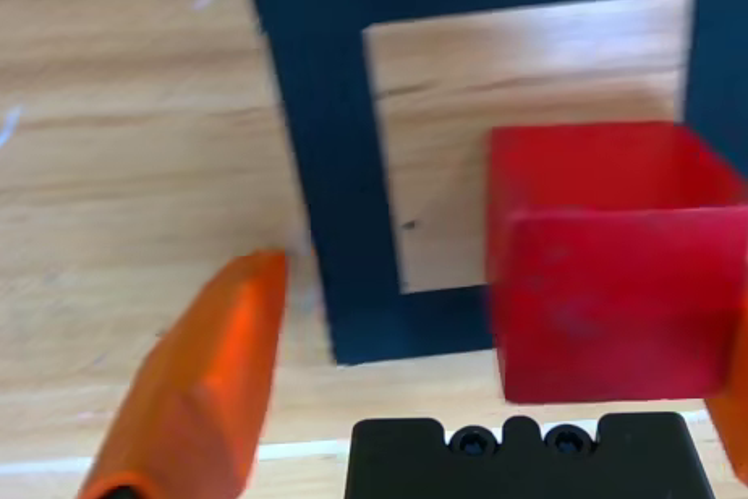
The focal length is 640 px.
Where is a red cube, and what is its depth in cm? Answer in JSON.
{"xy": [622, 226], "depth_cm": 9.7}
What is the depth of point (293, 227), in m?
0.144
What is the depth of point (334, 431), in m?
0.175
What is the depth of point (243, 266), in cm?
12.6
